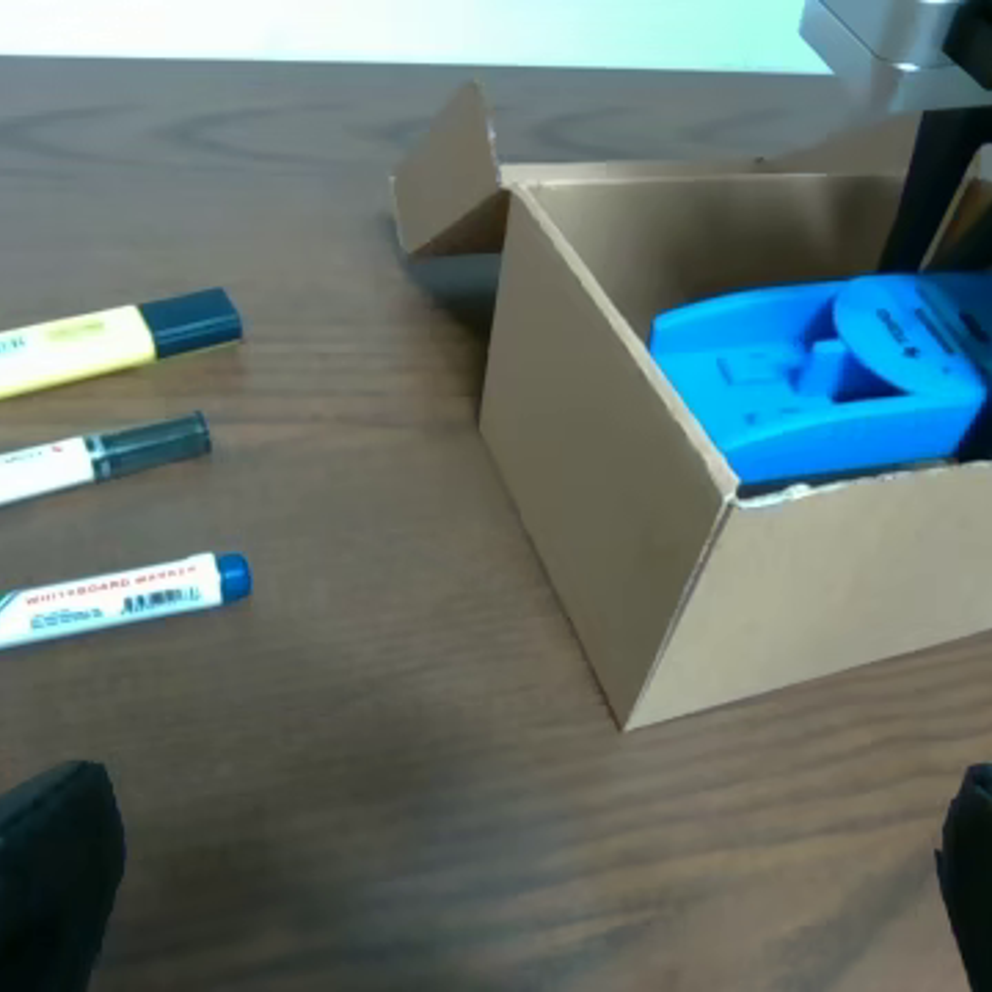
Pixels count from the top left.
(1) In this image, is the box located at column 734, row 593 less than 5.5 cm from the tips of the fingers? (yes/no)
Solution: no
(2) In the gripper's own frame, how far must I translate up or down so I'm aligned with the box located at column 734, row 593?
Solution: down: 4.2 cm
